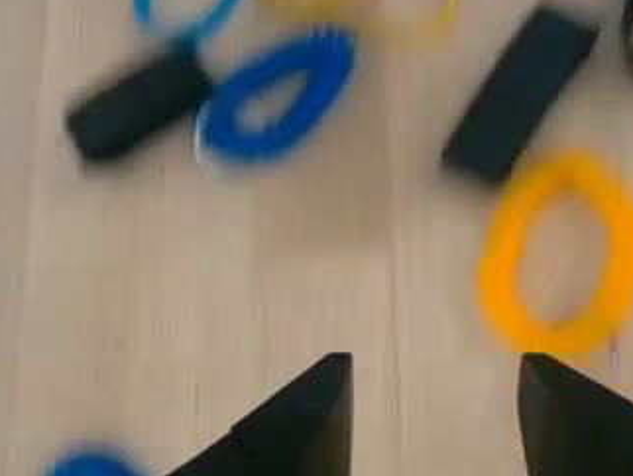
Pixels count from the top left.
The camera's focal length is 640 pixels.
### In a mirrored copy of the camera image, which side of the black block at column 519, row 89 would the blue coil appear on: right or left?
Right.

### If a tape measure were stretched from the black block at column 519, row 89 to the blue coil, which way would it unroll in the image, left or right?
Left.

